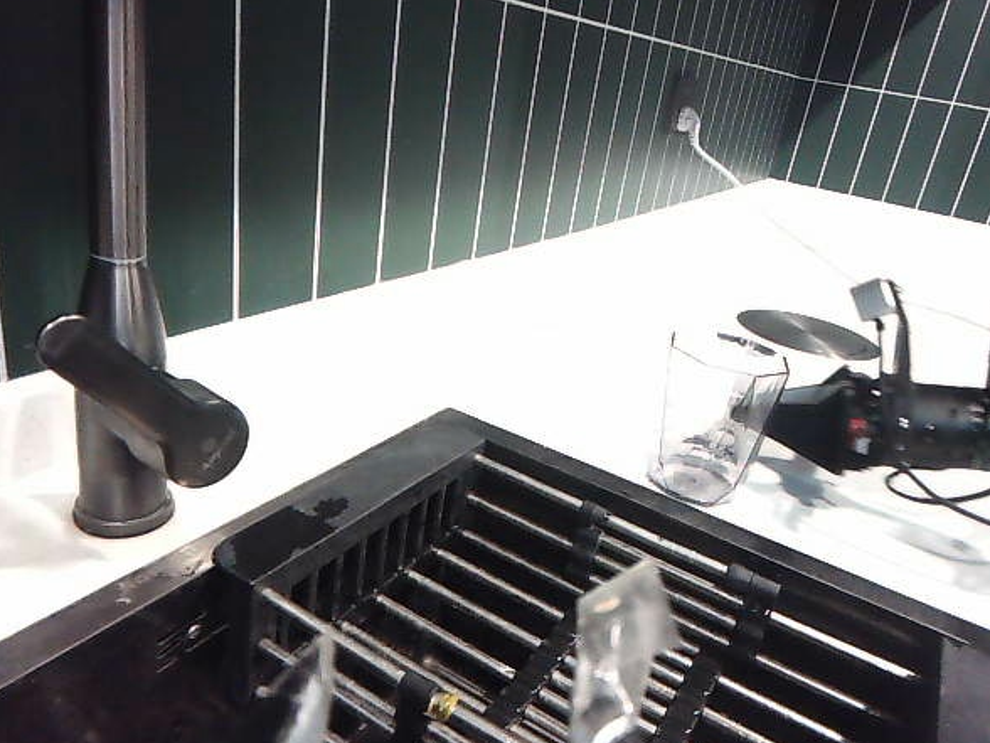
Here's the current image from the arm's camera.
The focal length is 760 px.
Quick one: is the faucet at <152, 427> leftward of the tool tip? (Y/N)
Y
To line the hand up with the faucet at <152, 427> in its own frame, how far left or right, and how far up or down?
left by 145 millimeters / down by 92 millimeters
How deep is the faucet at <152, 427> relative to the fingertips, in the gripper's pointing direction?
203 millimeters
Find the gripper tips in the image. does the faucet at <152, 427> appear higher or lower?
higher
